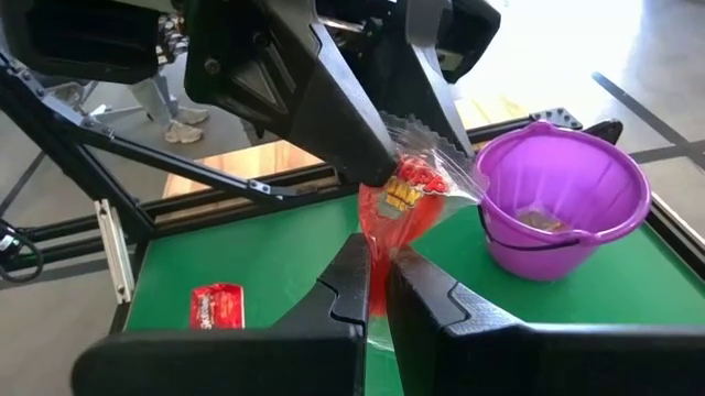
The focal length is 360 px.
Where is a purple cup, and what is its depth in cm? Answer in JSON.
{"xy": [562, 188], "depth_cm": 45.5}
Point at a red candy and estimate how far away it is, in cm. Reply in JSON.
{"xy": [384, 238], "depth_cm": 9.6}
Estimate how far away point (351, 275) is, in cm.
7.8
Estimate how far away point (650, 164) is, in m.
1.57
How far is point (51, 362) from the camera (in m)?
1.39
